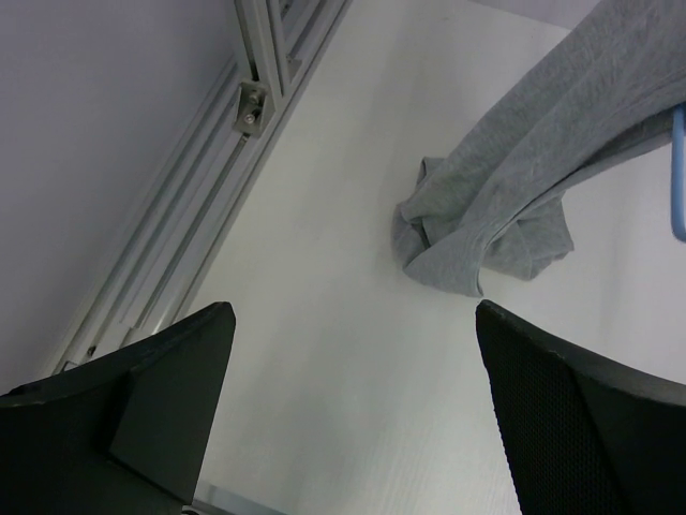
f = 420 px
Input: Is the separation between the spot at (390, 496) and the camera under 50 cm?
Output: yes
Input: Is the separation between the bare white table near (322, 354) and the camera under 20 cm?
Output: no
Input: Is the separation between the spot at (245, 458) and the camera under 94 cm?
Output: yes
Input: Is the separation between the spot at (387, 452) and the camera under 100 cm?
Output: yes
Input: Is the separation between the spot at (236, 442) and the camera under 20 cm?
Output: no
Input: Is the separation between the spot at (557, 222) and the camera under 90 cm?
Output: yes
